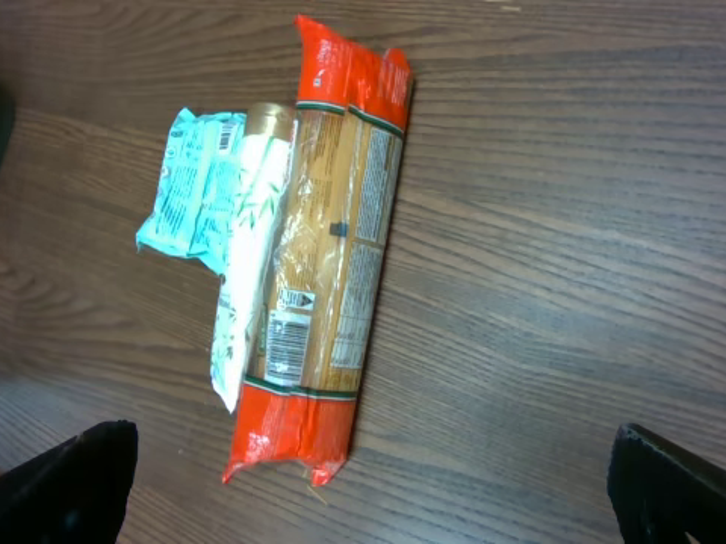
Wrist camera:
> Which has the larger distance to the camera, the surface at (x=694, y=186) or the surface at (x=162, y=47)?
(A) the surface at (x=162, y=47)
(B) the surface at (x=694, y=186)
(A)
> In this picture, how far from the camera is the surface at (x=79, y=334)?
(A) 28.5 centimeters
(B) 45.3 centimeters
(B)
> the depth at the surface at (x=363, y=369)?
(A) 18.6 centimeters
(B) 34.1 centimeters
(B)
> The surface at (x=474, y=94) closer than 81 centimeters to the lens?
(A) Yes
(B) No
(A)
